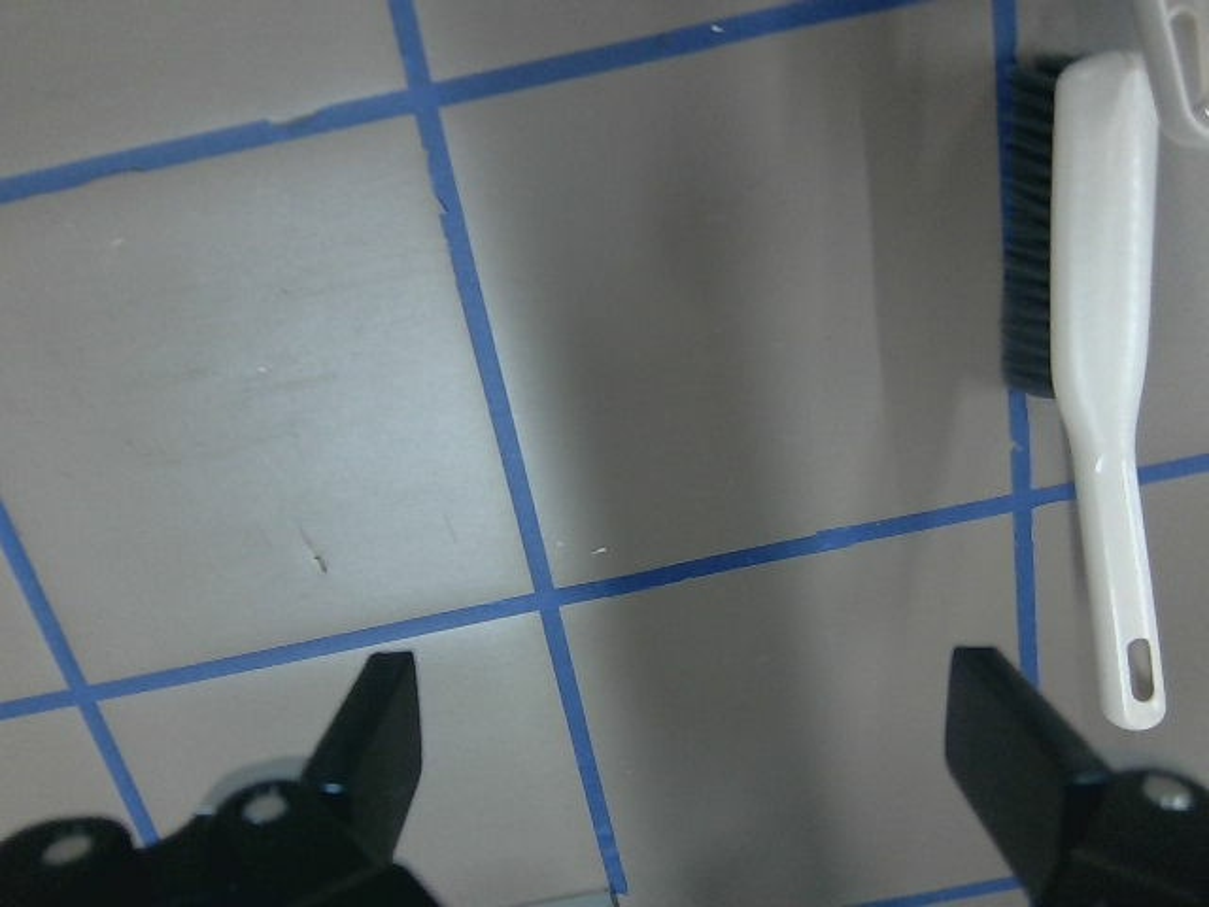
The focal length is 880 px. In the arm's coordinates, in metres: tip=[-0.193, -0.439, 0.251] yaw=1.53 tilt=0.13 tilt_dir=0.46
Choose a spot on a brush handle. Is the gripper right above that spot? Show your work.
Brush handle: at (1106, 123)
Spot straight below the gripper: (621, 358)
Offset right in the image ≈ 0.182 m
Offset up in the image ≈ 0.096 m
Image right, in the arm's axes = (cos(yaw), sin(yaw)) = (cos(1.53), sin(1.53)) = (0.041, 0.999)
Image up, in the arm's axes = (-sin(yaw), cos(yaw)) = (-0.999, 0.041)
Move = offset right × image right + offset up × image up = 0.182 × (0.041, 0.999) + 0.096 × (-0.999, 0.041) = (-0.088, 0.186) m
Target = tip + move = (-0.193, -0.439) + (-0.088, 0.186) = (-0.281, -0.253) m
Length of the move = √((-0.088)² + 0.186²) = 0.206 m
Lined up (within 0.02 m)? 0.206 ≥ 0.02, so no
